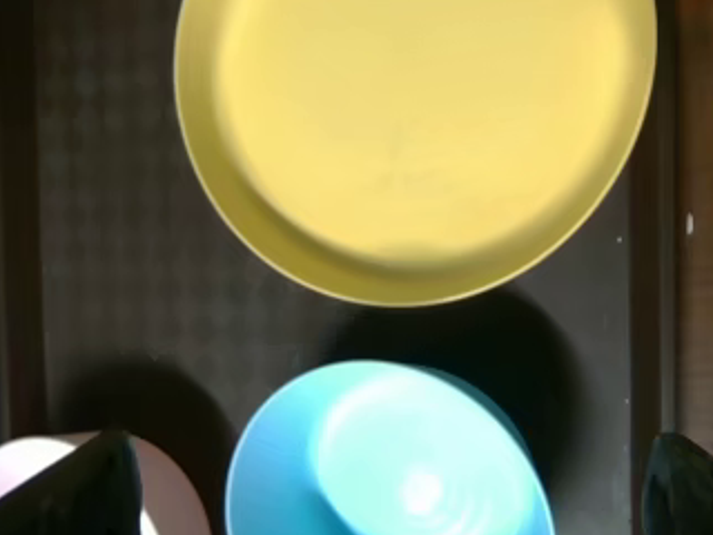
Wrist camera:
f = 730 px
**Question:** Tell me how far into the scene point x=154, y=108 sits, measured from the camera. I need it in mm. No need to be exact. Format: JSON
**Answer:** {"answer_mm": 323}

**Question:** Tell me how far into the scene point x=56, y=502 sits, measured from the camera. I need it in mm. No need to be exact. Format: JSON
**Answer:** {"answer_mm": 76}

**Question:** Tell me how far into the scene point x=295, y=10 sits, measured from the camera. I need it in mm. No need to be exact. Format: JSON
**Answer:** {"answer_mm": 290}

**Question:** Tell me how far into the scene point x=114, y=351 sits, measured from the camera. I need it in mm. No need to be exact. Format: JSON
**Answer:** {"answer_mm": 341}

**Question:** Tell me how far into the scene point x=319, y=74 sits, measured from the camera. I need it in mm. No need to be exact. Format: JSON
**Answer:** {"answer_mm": 289}

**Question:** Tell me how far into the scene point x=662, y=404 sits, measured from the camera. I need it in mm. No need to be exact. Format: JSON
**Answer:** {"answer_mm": 255}

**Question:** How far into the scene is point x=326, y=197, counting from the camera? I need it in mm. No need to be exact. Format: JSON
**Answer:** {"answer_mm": 292}

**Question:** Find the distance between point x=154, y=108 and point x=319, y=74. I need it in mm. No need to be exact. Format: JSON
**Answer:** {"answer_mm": 83}

